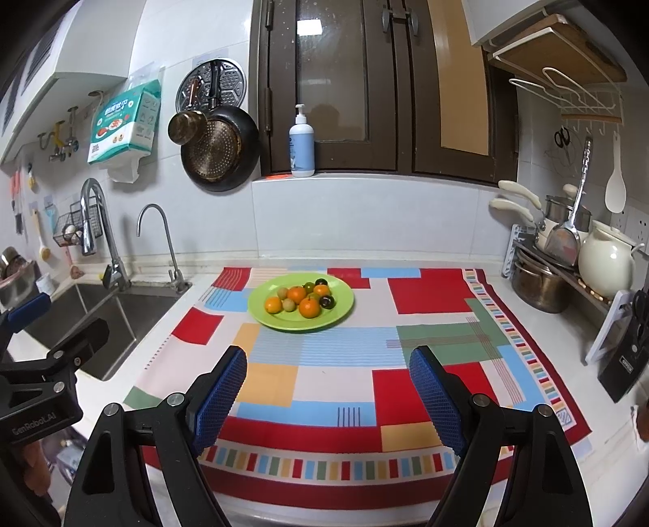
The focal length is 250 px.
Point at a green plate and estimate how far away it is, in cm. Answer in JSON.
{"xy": [284, 321], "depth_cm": 45.3}
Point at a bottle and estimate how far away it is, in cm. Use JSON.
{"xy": [300, 134], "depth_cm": 51.1}
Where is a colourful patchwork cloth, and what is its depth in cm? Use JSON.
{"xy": [327, 425], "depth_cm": 27.3}
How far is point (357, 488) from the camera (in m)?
0.193
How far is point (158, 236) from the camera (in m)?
0.643
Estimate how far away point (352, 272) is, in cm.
62.4
